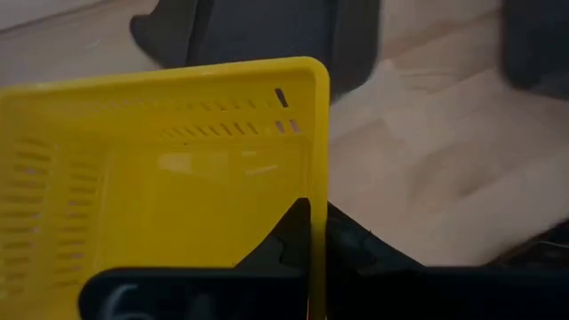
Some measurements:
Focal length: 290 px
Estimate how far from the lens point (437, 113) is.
~27.6 cm

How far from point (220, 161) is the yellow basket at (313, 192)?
~9.5 cm

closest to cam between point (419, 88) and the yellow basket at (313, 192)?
The yellow basket at (313, 192)

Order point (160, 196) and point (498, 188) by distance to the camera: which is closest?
Point (160, 196)

